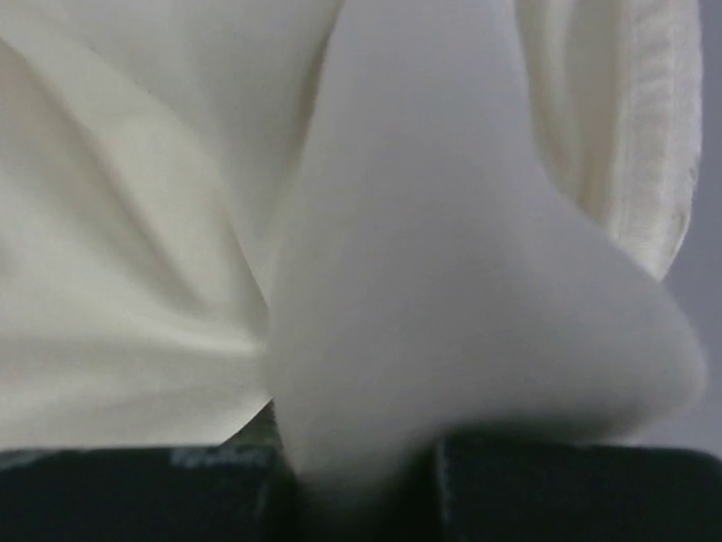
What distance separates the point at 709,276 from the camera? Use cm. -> 17.5 centimetres
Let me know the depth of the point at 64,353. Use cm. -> 17.6 centimetres
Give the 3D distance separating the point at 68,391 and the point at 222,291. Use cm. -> 6.4 centimetres
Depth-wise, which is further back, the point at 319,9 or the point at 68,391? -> The point at 68,391
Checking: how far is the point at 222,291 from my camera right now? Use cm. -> 18.2 centimetres
